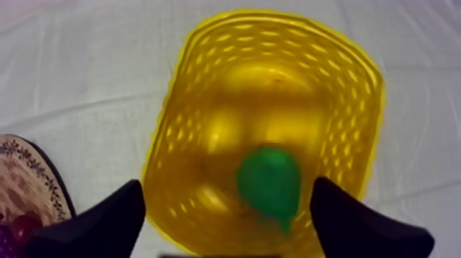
I'm about to grab the smooth green teardrop-shaped toy pear at x=269, y=182. How wide is it (mm)?
72 mm.
Find the depth of the yellow plastic basket at x=356, y=82. Measure in mm.
236 mm.
Tell me how far into the scene the smooth green teardrop-shaped toy pear at x=269, y=182 sits, measured from the camera. Measure in mm.
246 mm.
